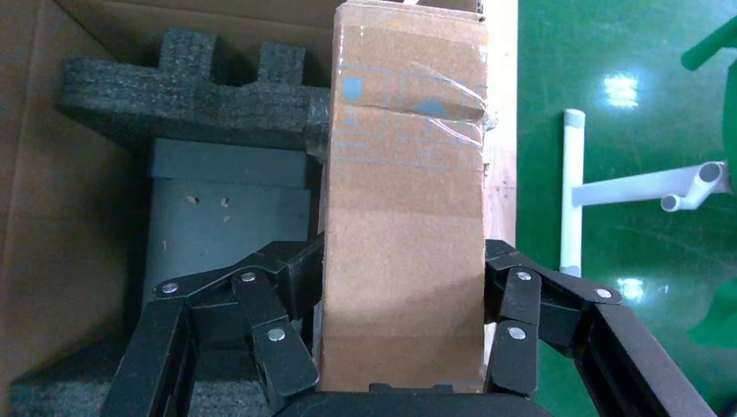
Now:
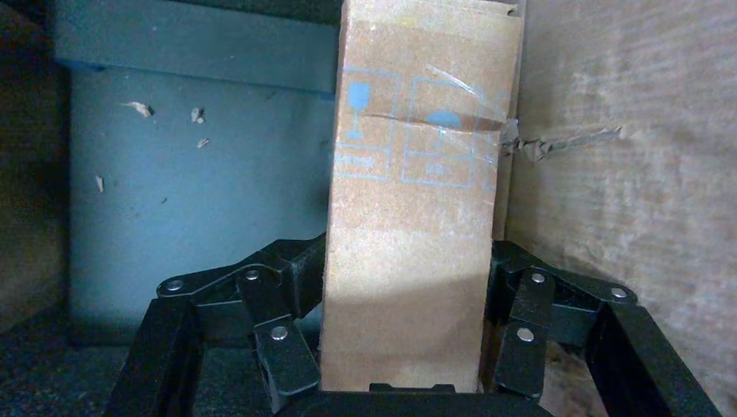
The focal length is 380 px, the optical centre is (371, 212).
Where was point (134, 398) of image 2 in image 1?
on the gripper
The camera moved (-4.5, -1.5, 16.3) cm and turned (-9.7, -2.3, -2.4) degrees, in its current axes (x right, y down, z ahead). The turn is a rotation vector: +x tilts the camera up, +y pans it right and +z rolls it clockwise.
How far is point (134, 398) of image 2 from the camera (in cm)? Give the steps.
Same point in image 1: it moves with the camera, so can't triangulate
Depth ~ 7.0 cm
